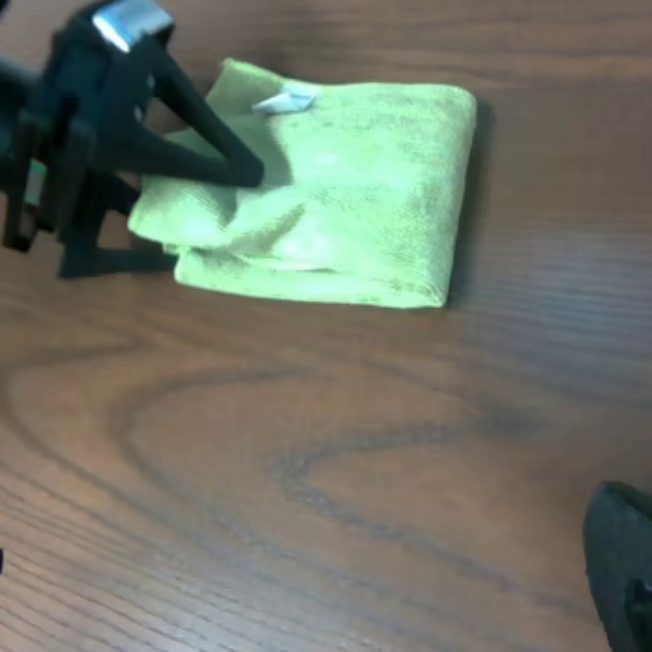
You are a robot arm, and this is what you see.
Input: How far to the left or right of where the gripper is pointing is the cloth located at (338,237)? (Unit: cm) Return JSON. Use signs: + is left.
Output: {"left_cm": -2.6}
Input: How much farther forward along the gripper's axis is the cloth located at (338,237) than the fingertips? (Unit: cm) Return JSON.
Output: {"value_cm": 18.4}
